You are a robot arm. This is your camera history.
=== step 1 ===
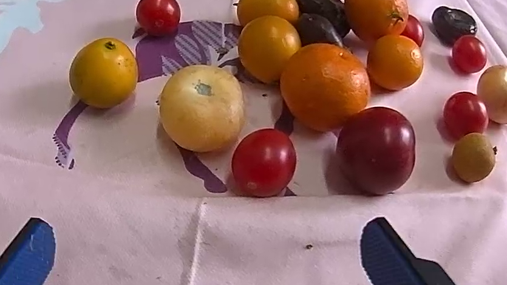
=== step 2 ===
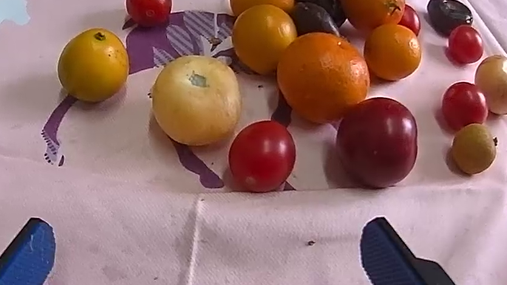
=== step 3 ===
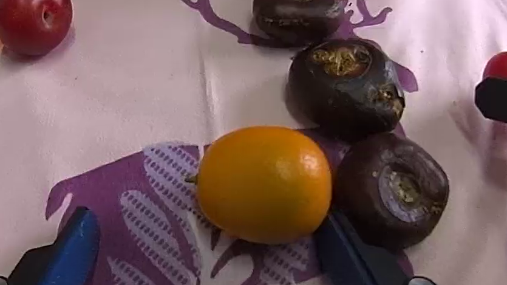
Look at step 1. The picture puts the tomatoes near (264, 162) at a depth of 0.156 meters.
